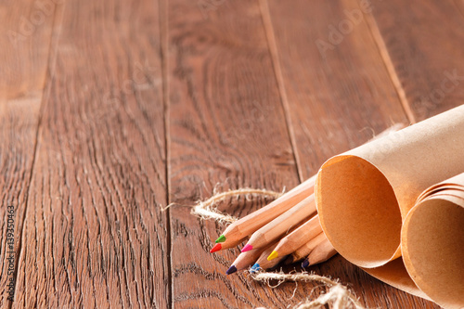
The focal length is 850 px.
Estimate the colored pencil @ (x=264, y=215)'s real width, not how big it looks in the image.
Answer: 0.7 centimeters
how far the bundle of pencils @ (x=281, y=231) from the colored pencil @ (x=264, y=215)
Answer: 1.4 centimeters
